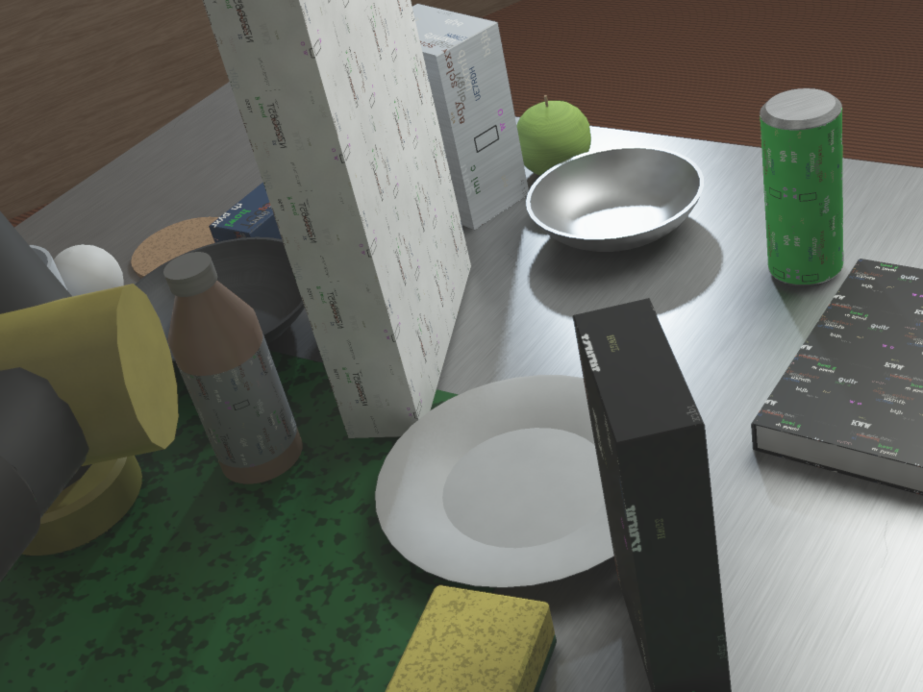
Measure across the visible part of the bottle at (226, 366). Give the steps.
Physical size ~ 5.6 cm
Edge pixels: (186, 384), (267, 350)
Apparent size = sqrt((267 - 186)**2 + (384 - 350)**2) = 88 px
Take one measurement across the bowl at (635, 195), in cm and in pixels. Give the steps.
Physical size ~ 13.9 cm
Edge pixels: (528, 213), (703, 184)
Apparent size = sqrt((703 - 528)**2 + (213 - 184)**2) = 177 px
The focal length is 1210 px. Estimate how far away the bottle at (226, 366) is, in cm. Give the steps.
Distance = focal length * physical size / apparent size = 1210 * 5.6 / 88 = 77.0 cm
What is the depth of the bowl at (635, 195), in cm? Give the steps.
Distance = focal length * physical size / apparent size = 1210 * 13.9 / 177 = 95.0 cm
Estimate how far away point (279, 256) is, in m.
0.998
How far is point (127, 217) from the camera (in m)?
1.167
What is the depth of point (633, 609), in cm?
62.3
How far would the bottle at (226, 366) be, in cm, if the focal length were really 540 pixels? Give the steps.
Distance = focal length * physical size / apparent size = 540 * 5.6 / 88 = 34.4 cm
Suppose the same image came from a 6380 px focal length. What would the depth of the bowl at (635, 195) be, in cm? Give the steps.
Distance = focal length * physical size / apparent size = 6380 * 13.9 / 177 = 501.0 cm
